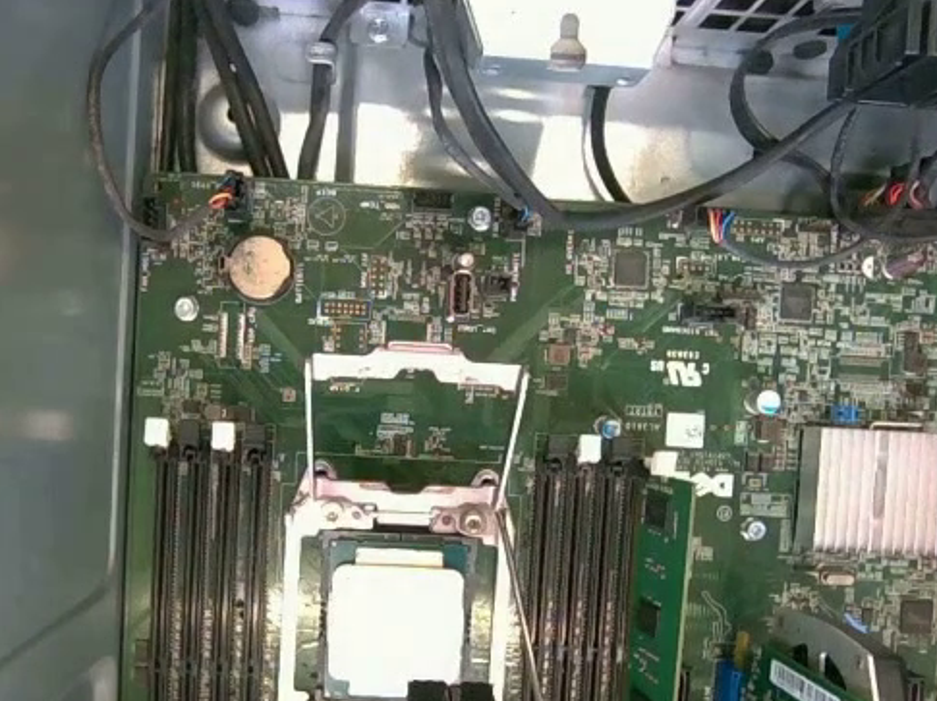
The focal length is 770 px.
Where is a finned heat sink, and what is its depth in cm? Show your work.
Pixel: (868, 489)
Edges: (868, 554), (873, 430)
Size in the image = √((873 - 868)² + (554 - 430)²) = 124 px
Actual size ≈ 4.1 cm
Distance from the camera = focal length · actual size / size in the image = 770 · 4.1 / 124 = 25.5 cm
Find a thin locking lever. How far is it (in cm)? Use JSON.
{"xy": [530, 645], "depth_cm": 25.7}
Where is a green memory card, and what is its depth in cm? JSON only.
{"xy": [655, 622], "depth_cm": 23.8}
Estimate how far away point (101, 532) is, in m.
0.237
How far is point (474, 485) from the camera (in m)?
0.256
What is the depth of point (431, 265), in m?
0.254
